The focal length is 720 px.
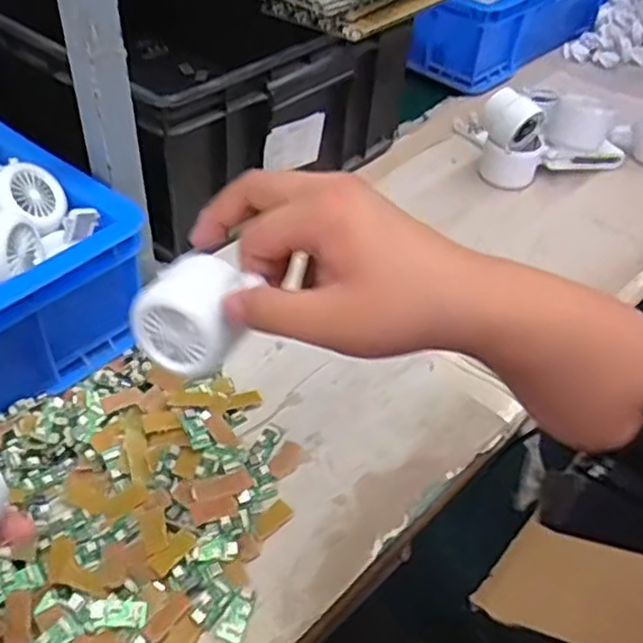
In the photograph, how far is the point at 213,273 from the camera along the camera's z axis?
39.1 centimetres

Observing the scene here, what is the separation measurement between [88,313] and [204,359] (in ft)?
0.621

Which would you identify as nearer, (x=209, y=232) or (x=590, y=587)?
(x=209, y=232)

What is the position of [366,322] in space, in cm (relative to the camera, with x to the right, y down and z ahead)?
(2.1, 0.0, 34.7)

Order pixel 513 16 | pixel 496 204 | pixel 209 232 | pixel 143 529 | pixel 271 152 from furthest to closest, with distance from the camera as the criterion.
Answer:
pixel 513 16, pixel 496 204, pixel 271 152, pixel 143 529, pixel 209 232

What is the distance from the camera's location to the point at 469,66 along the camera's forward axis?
936mm

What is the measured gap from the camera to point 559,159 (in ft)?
2.630

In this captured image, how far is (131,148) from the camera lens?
0.541 metres

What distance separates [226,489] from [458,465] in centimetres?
16.4

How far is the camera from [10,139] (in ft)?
1.915

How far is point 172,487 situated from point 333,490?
11.0cm

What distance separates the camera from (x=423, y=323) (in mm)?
344

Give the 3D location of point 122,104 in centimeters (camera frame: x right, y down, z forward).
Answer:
(-14.5, -15.8, 51.2)

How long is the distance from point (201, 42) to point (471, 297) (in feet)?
2.582

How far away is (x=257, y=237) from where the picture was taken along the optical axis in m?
0.362

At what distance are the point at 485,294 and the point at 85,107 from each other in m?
0.329

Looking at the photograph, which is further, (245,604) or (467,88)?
(467,88)

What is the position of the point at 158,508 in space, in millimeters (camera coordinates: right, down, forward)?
(-106, 122, 466)

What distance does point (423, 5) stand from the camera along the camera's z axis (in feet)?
2.335

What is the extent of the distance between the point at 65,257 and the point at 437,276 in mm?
270

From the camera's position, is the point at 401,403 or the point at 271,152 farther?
the point at 271,152

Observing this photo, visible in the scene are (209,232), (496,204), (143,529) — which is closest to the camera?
(209,232)

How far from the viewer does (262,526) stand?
47.2 cm
